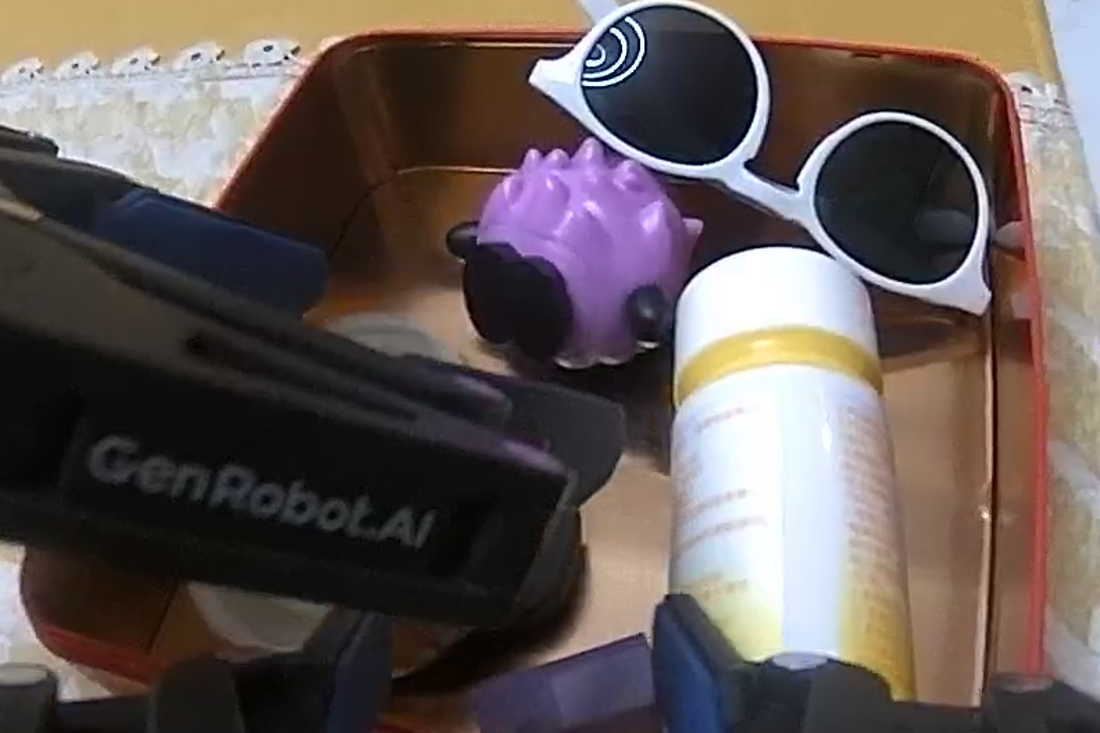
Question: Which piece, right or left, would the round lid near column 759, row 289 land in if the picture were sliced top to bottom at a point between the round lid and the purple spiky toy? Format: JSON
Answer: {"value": "right"}

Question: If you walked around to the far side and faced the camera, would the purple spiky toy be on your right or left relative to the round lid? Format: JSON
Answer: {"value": "right"}

